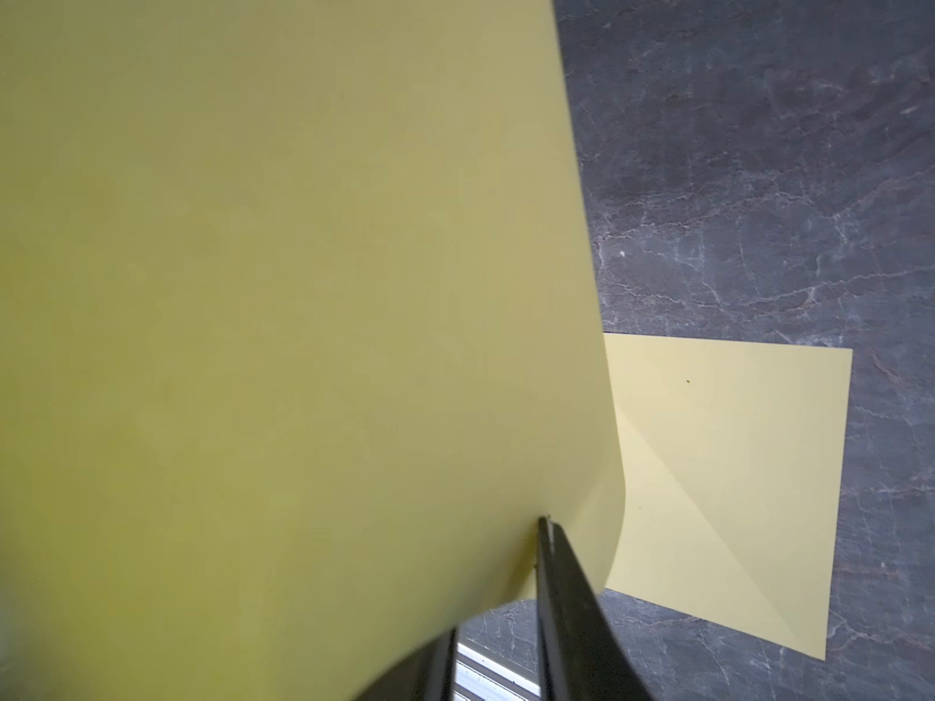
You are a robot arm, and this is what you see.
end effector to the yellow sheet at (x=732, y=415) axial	6 inches
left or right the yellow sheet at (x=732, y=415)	Right
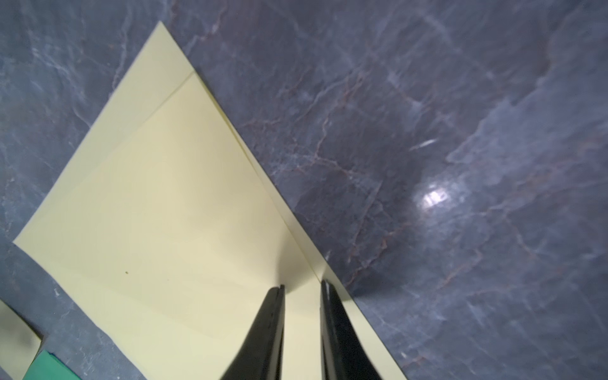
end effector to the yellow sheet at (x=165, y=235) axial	1 inch
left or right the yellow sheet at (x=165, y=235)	Left
